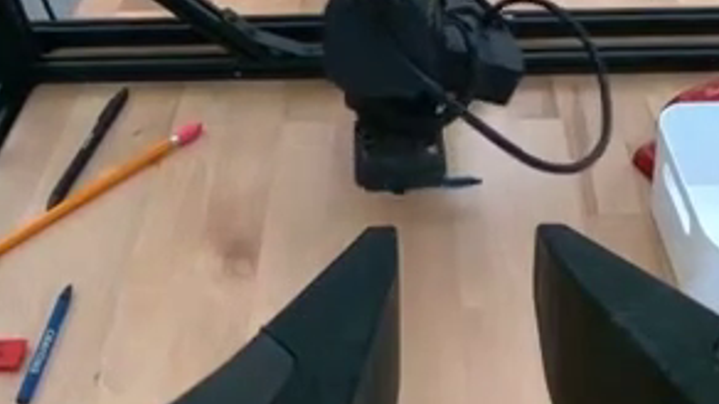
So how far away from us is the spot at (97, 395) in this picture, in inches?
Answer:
20.5 in
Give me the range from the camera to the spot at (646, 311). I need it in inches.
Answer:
3.2 in
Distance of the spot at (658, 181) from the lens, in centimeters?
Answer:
55.7 cm
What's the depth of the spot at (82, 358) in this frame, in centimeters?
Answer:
54.1 cm
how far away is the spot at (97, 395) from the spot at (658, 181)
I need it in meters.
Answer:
0.400 m
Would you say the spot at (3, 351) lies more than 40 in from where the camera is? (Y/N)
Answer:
N
